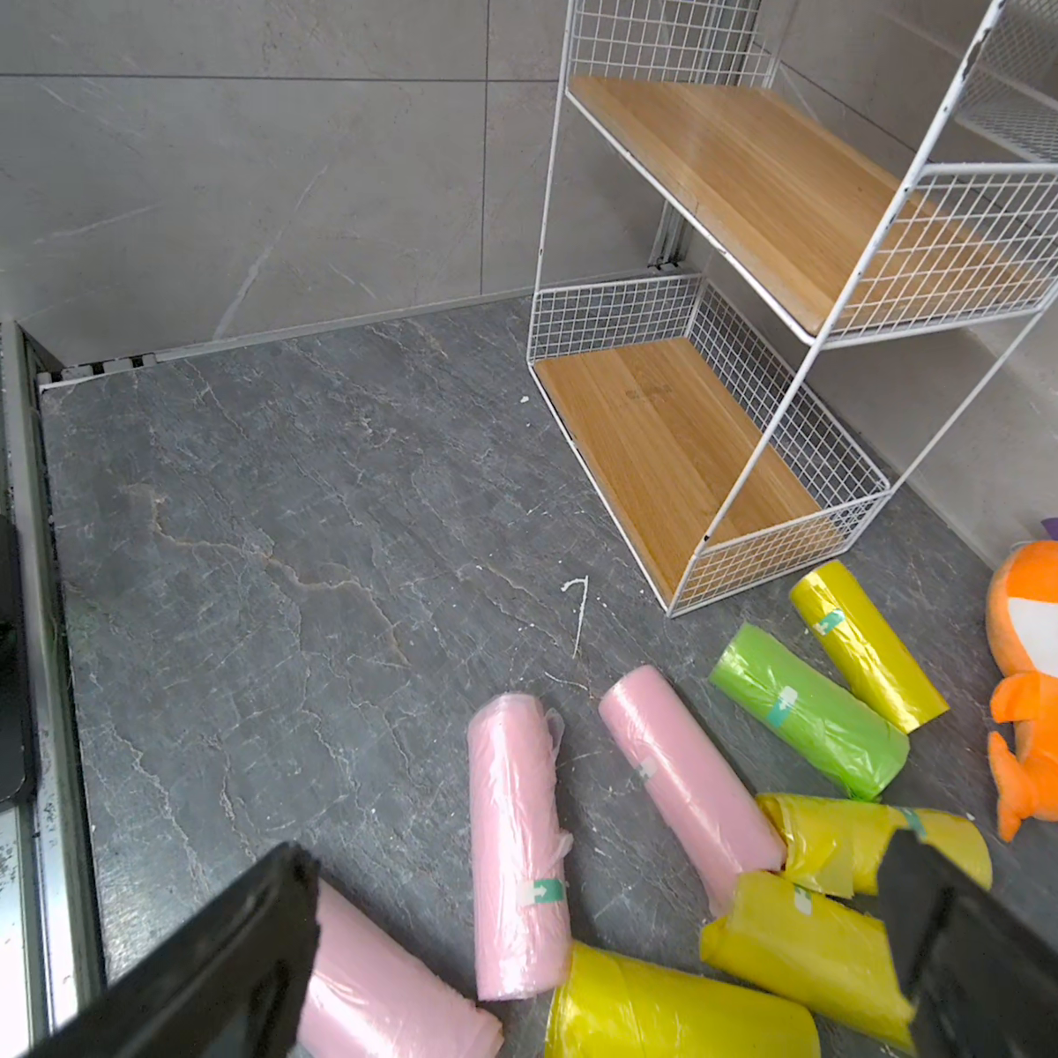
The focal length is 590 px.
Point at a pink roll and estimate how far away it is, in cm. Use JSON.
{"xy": [707, 806], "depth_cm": 35.3}
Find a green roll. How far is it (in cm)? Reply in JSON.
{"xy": [842, 736], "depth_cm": 39.7}
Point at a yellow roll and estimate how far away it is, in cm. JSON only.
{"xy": [866, 648], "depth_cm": 44.5}
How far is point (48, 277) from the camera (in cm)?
50.1
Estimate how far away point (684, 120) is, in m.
0.408
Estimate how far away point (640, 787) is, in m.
0.393
